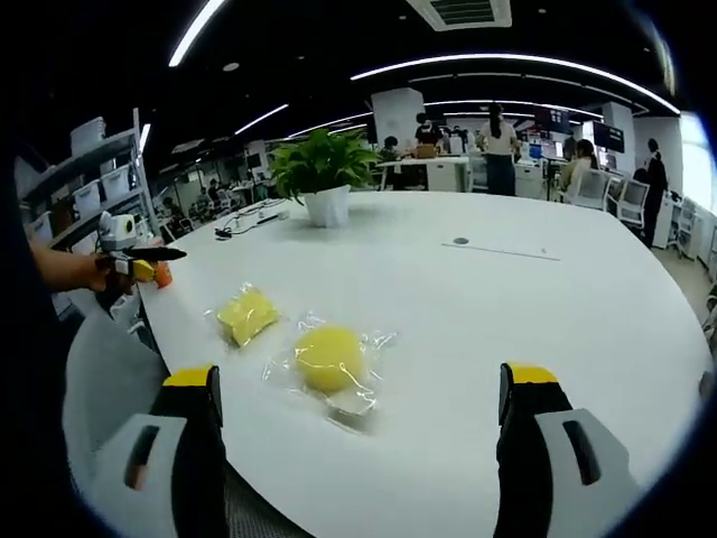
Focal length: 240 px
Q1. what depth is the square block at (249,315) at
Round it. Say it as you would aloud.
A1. Thirteen inches.

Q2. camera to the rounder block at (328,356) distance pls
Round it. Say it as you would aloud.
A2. Nine inches.

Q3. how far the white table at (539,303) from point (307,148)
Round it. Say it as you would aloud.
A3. Twenty-seven inches.

